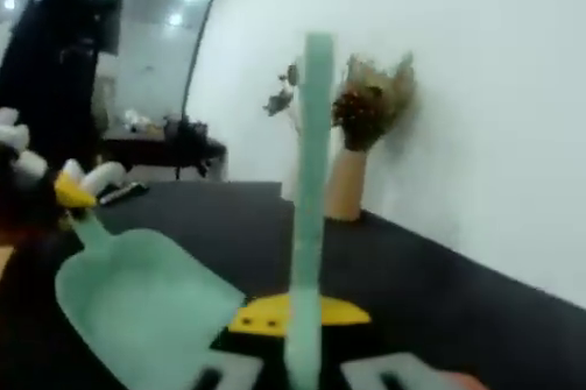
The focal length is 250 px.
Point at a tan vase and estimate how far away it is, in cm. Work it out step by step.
Pixel: (348, 168)
Edges: (341, 220), (349, 150)
Size in pixels = √((349 - 341)² + (220 - 150)²) = 70 px
Actual size ≈ 13.9 cm
Depth = focal length · actual size / size in pixels = 250 · 13.9 / 70 = 49.6 cm
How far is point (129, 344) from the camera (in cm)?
11.3
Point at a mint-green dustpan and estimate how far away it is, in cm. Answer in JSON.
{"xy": [142, 302], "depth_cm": 15.5}
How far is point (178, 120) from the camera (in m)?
1.073
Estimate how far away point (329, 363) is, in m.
0.061
